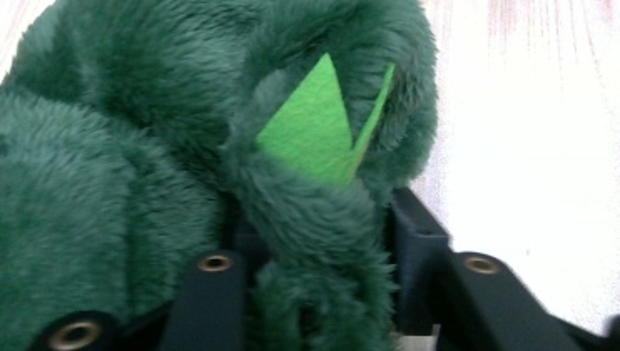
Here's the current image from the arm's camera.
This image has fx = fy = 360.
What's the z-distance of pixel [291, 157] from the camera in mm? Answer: 78
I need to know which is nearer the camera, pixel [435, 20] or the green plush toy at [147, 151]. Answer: green plush toy at [147, 151]
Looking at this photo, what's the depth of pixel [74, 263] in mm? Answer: 72
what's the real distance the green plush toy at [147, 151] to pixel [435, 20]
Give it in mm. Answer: 116
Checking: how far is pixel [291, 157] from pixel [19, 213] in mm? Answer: 59
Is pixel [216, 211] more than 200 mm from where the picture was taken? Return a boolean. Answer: false
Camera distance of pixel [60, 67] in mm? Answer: 84
